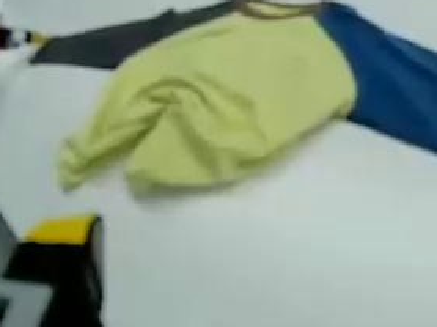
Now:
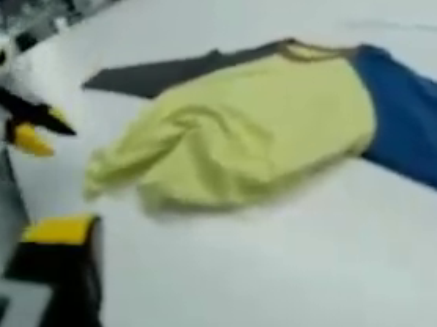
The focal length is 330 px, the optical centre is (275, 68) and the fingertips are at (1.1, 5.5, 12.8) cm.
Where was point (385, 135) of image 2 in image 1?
[366, 97]
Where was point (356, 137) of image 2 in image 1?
[339, 102]
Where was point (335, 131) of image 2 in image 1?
[318, 96]
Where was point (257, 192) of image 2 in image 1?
[248, 166]
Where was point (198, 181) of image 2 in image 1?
[189, 162]
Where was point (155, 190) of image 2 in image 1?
[144, 177]
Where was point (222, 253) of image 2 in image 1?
[216, 234]
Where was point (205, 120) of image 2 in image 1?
[183, 93]
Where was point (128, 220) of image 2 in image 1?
[118, 210]
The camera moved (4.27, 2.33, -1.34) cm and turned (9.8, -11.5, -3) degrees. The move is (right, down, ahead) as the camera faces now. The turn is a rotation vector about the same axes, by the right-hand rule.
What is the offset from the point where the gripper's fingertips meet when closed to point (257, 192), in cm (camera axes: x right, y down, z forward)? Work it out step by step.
Same point in image 1: (248, 166)
Lens distortion: small
Without the rotation = (248, 166) rotated by (-9.8, 11.5, 3) degrees = (308, 232)
Parallax in x = 308 - 257 = 51 px
Pixels from centre = 308 - 275 = 33 px
Depth = (focal length * move right - pixels from centre * move ahead) / parallax = (330 * 4.27 - 33 * (-1.34)) / 51 = (1409.1 - (-44.22)) / 51 = 1453.32 / 51 = 28.5 cm
Right of the camera ≈ -1.7 cm
Down from the camera ≈ 11.2 cm
Offset = (right, down, depth) - fingertips = (-1.7, 11.2, 28.5) - (1.1, 5.5, 12.8) = (-2.8, 5.7, 15.7) cm
Is that point where the fingertips would close? no
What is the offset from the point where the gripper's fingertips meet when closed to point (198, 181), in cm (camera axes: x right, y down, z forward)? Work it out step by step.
Same point in image 1: (189, 162)
Lens distortion: small
Without the rotation = (189, 162) rotated by (-9.8, 11.5, 3) degrees = (248, 219)
Parallax in x = 248 - 198 = 50 px
Pixels from centre = 248 - 275 = -27 px
Depth = (focal length * move right - pixels from centre * move ahead) / parallax = (330 * 4.27 - (-27) * (-1.34)) / 50 = (1409.1 - 36.18) / 50 = 1372.92 / 50 = 27.5 cm
Right of the camera ≈ -6.8 cm
Down from the camera ≈ 10.0 cm
Offset = (right, down, depth) - fingertips = (-6.8, 10.0, 27.5) - (1.1, 5.5, 12.8) = (-7.9, 4.5, 14.7) cm
Is that point where the fingertips would close? no
